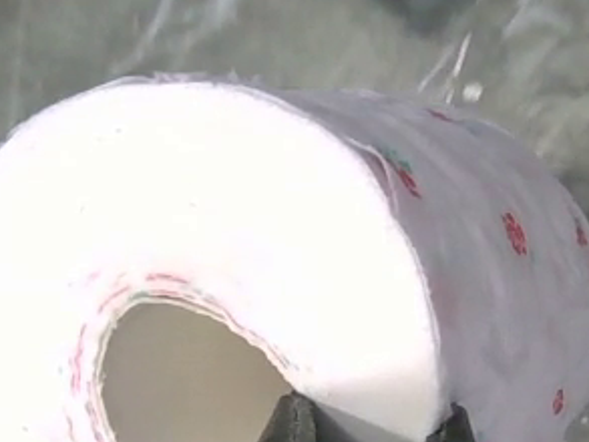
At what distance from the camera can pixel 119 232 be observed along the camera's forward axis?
15.2 centimetres

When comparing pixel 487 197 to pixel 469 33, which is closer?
pixel 487 197

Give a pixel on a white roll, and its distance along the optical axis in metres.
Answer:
(210,211), 0.144 metres

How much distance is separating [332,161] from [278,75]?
259mm

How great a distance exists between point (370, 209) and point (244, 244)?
0.074 feet

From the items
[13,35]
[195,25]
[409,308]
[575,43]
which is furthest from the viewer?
[13,35]

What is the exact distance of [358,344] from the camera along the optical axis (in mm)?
133

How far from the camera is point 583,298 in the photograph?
18.6 cm

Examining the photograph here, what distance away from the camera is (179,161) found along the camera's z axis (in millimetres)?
145

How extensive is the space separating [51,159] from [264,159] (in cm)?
4.0

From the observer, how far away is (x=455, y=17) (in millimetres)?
349

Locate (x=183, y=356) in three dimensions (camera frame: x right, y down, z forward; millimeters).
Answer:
(-20, 25, 163)

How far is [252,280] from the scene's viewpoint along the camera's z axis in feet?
0.464

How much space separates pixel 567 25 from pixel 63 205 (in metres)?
0.235

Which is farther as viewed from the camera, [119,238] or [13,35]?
[13,35]

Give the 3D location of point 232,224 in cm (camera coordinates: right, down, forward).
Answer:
(-0.9, 0.1, 14.2)

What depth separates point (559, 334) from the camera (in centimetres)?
16.8

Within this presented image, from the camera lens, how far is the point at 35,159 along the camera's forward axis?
157mm
